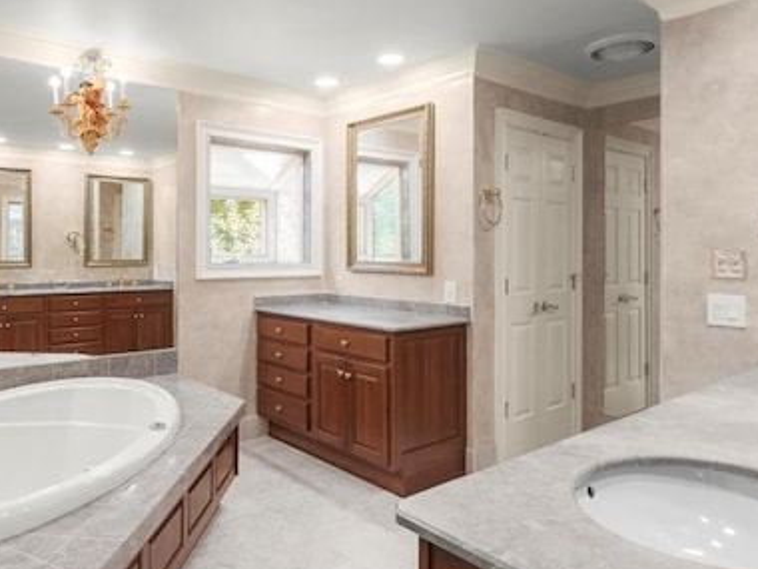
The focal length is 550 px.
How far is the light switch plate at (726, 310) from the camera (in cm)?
224.6
